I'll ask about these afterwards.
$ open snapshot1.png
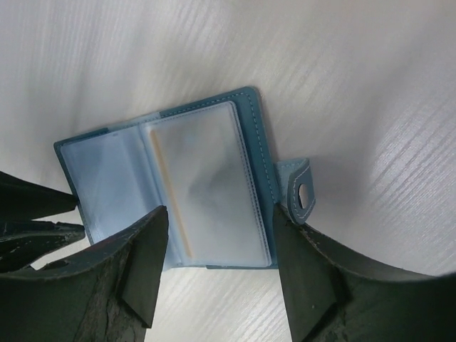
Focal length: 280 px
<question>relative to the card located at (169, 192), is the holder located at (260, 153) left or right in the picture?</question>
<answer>Right</answer>
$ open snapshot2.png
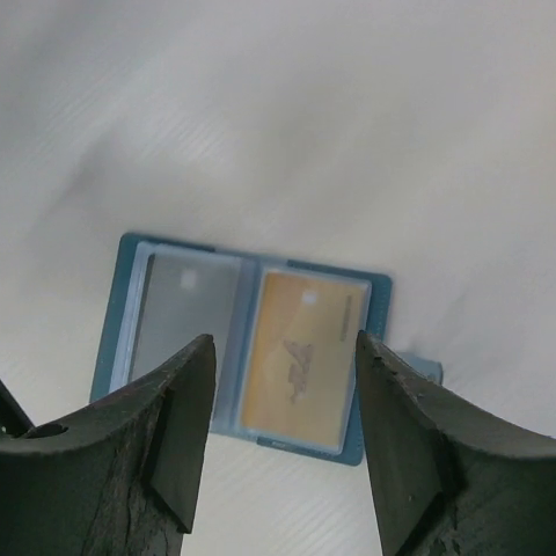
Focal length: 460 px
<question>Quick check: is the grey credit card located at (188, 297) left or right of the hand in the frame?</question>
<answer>Left</answer>
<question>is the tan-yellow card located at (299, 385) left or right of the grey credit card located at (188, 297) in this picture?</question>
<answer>Right</answer>
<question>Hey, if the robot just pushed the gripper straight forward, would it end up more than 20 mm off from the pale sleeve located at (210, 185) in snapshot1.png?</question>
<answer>No</answer>
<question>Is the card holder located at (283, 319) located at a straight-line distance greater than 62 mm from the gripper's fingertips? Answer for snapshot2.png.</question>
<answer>Yes</answer>
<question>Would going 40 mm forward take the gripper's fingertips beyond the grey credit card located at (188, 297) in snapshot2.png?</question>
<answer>No</answer>
